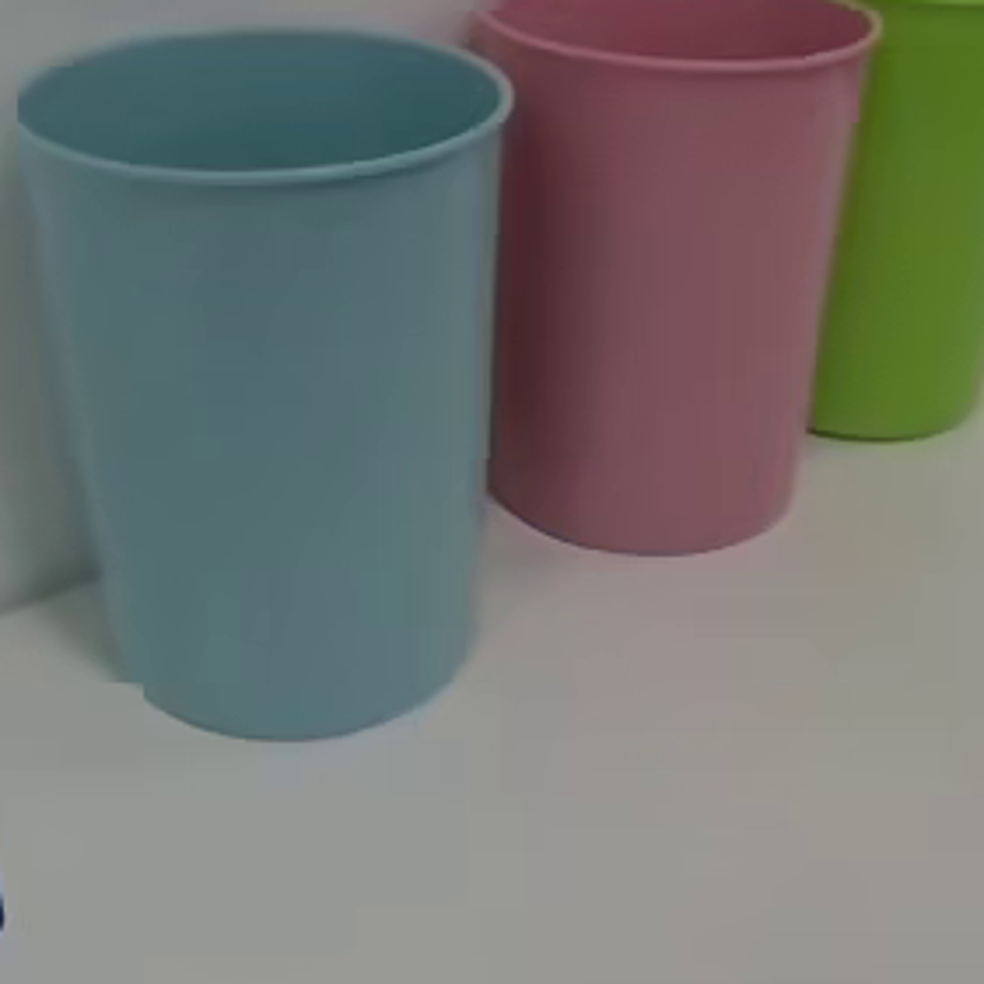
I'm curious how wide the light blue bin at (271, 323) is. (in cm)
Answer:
14.3 cm
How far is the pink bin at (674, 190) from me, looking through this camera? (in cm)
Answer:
52.2 cm
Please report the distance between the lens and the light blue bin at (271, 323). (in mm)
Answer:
417 mm
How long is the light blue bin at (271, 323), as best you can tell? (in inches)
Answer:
10.4 in
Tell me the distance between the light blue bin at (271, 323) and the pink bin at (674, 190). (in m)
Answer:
0.180 m
